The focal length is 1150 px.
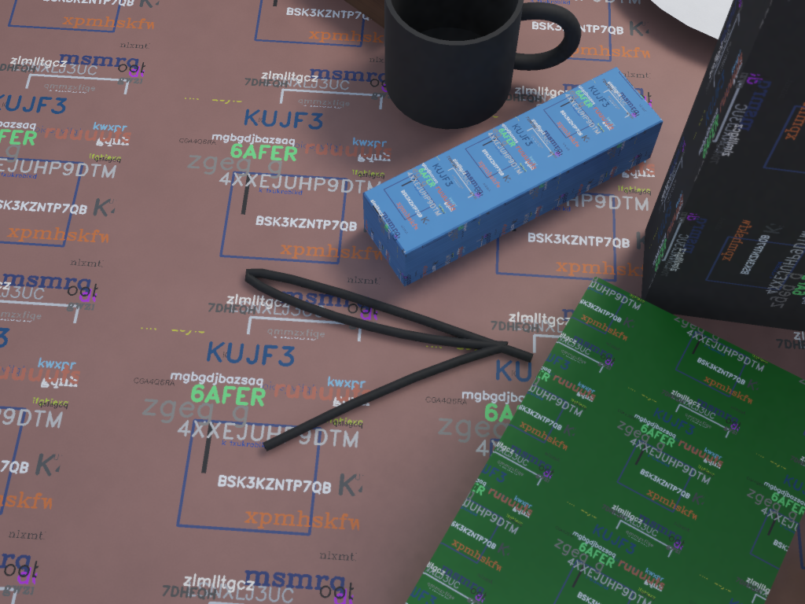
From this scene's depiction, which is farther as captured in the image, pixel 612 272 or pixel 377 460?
pixel 612 272

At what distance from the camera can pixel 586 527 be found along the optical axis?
1.815 feet

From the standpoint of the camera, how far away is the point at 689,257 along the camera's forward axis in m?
0.585

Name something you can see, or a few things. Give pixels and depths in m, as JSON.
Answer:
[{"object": "mug", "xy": [466, 68], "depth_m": 0.647}]

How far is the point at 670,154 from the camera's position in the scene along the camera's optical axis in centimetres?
69.1

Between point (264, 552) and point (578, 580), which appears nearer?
point (578, 580)

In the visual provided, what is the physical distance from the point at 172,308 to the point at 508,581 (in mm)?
241

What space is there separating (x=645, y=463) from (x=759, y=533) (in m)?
0.062

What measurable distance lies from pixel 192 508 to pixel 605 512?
208 mm

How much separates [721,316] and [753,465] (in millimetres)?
99

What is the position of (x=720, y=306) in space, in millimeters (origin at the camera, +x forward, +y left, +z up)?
(625, -173, -2)

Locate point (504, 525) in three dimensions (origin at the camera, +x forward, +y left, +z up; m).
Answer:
(0.553, -0.049, -0.108)

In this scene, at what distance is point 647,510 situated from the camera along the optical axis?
0.557 meters

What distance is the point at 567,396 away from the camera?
1.917ft

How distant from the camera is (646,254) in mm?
647

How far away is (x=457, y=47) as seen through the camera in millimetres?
631

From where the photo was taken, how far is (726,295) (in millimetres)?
613

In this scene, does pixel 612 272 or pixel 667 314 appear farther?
pixel 612 272
